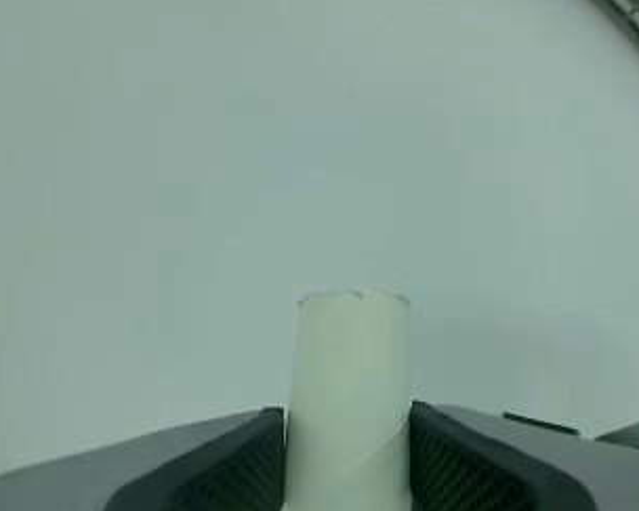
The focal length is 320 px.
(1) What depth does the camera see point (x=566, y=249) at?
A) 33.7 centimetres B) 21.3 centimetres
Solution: A)
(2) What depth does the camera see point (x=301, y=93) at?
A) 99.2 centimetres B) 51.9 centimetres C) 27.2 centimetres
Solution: C)
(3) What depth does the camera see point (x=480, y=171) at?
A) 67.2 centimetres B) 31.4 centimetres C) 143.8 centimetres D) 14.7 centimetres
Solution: B)
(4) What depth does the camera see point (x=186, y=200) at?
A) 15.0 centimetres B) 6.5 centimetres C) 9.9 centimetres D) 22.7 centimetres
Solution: D)
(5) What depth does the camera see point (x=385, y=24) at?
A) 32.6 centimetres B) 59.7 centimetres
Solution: A)
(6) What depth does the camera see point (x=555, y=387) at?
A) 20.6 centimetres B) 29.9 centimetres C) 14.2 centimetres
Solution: B)
